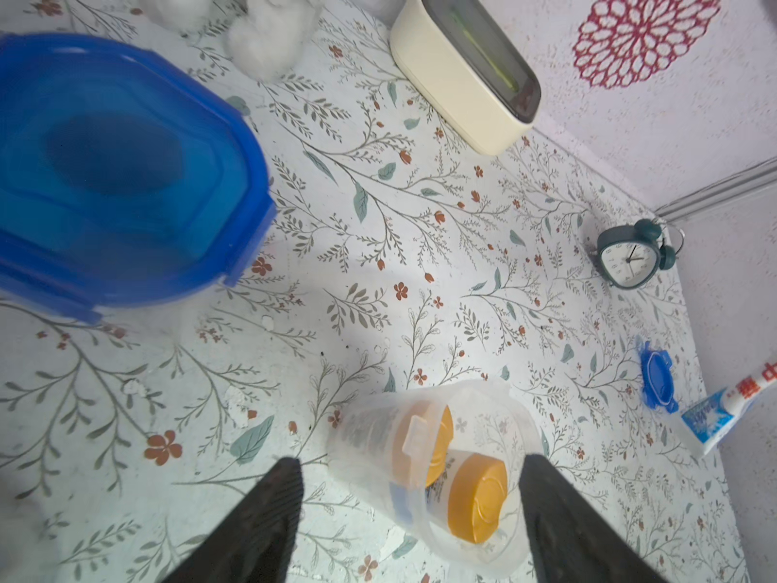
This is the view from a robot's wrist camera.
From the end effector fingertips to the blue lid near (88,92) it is 159mm.
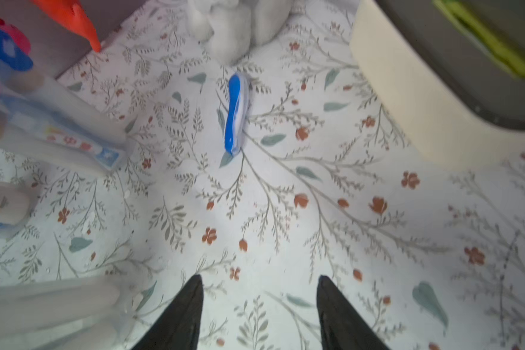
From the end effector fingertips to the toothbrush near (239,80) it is 226mm.
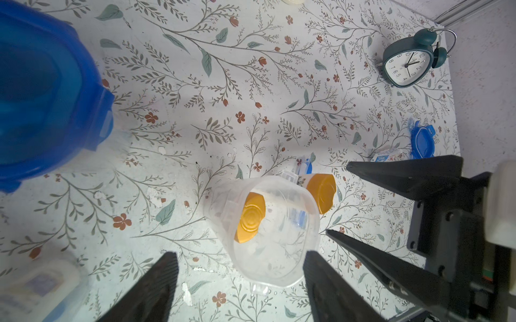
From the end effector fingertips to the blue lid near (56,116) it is 121mm.
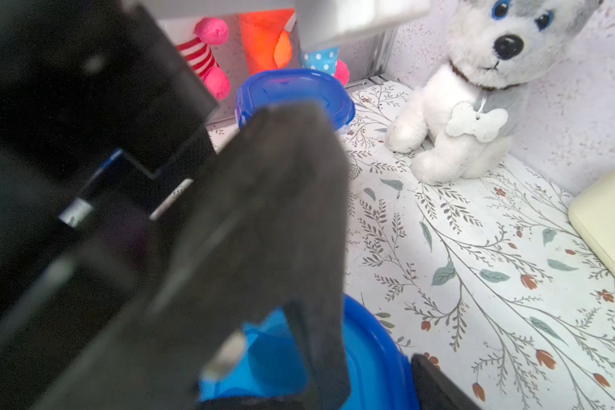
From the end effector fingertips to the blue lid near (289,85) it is 185mm.
